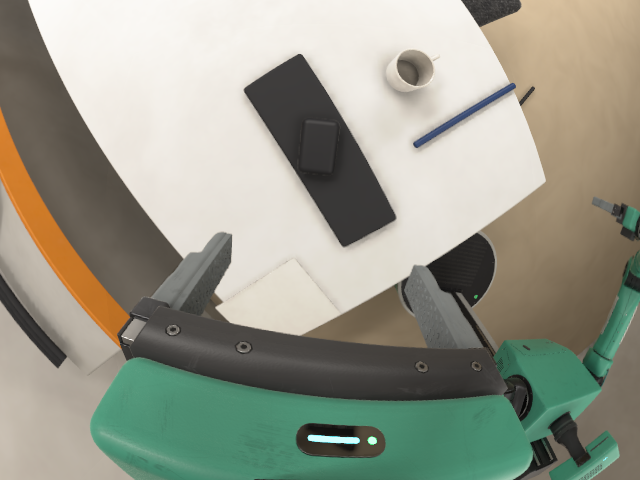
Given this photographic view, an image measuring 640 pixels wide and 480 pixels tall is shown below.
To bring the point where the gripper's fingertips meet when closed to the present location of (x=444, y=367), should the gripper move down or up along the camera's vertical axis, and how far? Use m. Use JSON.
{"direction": "down", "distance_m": 0.024}

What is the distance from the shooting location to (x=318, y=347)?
0.073 m

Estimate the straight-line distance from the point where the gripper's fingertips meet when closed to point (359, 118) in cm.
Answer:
49.4

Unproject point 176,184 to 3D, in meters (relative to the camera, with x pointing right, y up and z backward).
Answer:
(-0.362, 0.140, -0.620)

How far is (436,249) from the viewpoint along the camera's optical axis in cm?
68.3

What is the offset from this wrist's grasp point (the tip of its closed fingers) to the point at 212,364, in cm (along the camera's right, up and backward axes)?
(-2.8, -1.6, 10.5)

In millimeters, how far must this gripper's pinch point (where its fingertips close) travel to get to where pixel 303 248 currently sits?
523

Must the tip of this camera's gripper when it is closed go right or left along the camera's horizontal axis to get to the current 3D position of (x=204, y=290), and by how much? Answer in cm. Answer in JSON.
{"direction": "left", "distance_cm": 5.4}

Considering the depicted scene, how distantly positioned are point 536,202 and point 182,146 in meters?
1.909

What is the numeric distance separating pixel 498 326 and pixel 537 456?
1.549 m

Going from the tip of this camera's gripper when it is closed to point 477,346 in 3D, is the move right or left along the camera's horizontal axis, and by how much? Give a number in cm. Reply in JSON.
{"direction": "right", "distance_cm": 6.6}

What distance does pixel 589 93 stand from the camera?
1048 mm

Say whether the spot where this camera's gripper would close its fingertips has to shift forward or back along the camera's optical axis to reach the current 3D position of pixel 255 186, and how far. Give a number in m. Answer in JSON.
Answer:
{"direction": "forward", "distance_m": 0.460}

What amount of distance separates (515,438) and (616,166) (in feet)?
8.861

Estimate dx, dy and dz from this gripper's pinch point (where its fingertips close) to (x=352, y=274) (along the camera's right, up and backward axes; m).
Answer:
(0.084, -0.076, -0.549)

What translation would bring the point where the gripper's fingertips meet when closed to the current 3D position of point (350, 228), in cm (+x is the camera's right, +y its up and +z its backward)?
(7.0, 4.1, -47.5)

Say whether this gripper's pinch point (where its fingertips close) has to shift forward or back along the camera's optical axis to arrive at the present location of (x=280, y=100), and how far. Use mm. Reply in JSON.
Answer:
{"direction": "forward", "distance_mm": 363}

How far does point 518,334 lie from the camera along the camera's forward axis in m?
1.831

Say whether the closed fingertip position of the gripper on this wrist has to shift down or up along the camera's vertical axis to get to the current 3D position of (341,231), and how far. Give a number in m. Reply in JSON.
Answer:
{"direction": "up", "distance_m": 0.034}

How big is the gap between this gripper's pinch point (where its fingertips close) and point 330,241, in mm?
514
